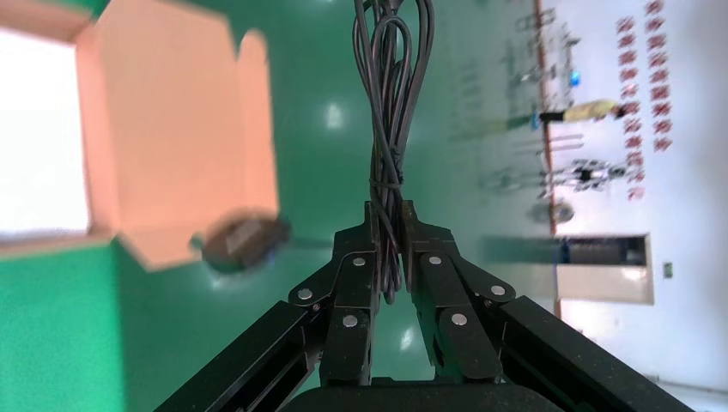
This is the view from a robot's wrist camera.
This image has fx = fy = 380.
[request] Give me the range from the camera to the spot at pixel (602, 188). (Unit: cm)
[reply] 528.5 centimetres
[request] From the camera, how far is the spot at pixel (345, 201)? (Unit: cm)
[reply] 72.9 centimetres
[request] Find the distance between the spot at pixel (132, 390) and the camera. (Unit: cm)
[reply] 45.1 centimetres
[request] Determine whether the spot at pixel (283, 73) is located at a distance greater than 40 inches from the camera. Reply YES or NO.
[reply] NO
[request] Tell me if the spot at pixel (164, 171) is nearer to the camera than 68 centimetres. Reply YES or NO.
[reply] YES
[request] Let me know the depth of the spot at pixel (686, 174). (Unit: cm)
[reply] 475.2 centimetres
